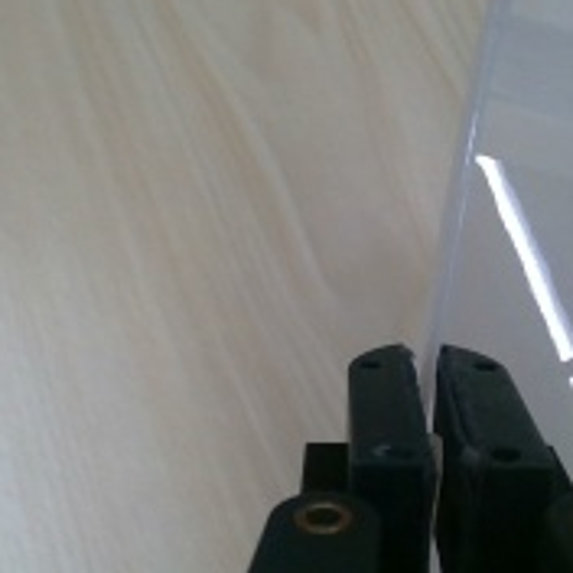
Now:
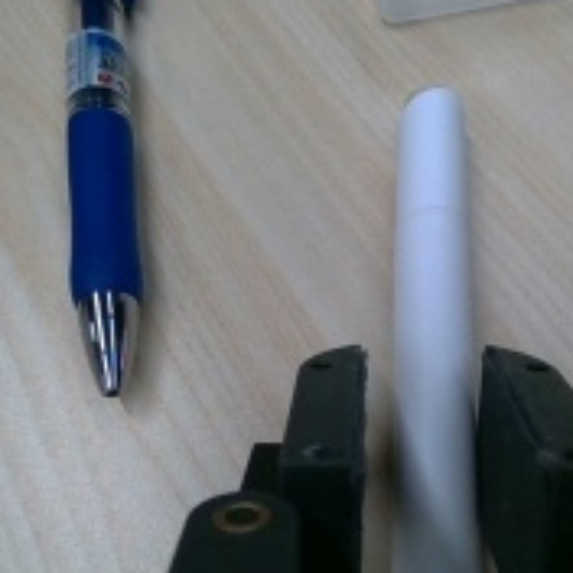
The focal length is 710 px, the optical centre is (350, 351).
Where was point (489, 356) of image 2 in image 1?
on the gripper
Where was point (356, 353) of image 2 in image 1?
on the gripper
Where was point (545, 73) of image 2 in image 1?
out of view
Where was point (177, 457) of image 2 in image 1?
out of view
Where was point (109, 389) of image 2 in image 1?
out of view
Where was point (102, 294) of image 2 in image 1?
out of view
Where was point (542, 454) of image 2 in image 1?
on the gripper
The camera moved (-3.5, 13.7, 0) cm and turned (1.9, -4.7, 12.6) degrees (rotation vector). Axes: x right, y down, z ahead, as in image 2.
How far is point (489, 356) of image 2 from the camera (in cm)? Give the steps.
Same point in image 1: it moves with the camera, so can't triangulate
Estimated depth ≈ 8.8 cm
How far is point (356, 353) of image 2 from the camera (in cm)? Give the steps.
Same point in image 1: it moves with the camera, so can't triangulate
Estimated depth ≈ 9.5 cm
